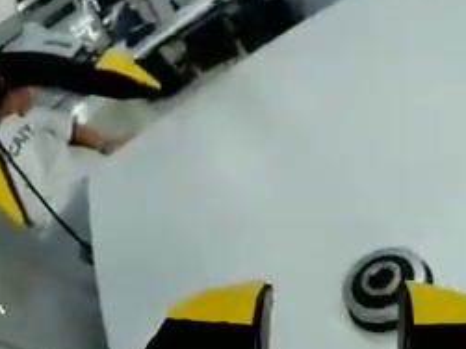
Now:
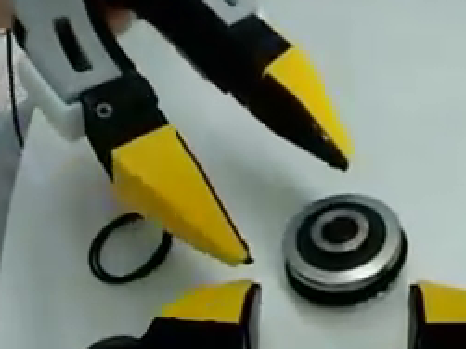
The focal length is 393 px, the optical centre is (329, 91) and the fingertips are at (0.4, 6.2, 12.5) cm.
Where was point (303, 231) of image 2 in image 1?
[355, 284]
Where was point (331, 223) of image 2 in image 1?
[374, 275]
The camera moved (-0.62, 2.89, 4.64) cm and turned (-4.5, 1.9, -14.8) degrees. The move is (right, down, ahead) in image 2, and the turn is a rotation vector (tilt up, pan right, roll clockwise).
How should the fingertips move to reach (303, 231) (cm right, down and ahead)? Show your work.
Same point in image 1: (355, 284)
Lens distortion: too large to triangulate
Depth by eye ~ 13.3 cm
Right of the camera ~ -0.9 cm
Down from the camera ~ 4.9 cm
Offset = (right, down, depth) - fingertips = (-0.9, 4.9, 13.3) - (0.4, 6.2, 12.5) = (-1.3, -1.3, 0.8) cm
Would closing now pinch that exact spot? maybe
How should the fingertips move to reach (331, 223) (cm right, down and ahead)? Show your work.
Same point in image 1: (374, 275)
Lens distortion: too large to triangulate
Depth by eye ~ 13.2 cm
Right of the camera ~ 0.1 cm
Down from the camera ~ 4.6 cm
Offset = (right, down, depth) - fingertips = (0.1, 4.6, 13.2) - (0.4, 6.2, 12.5) = (-0.3, -1.6, 0.7) cm
Would closing now pinch that exact spot? maybe
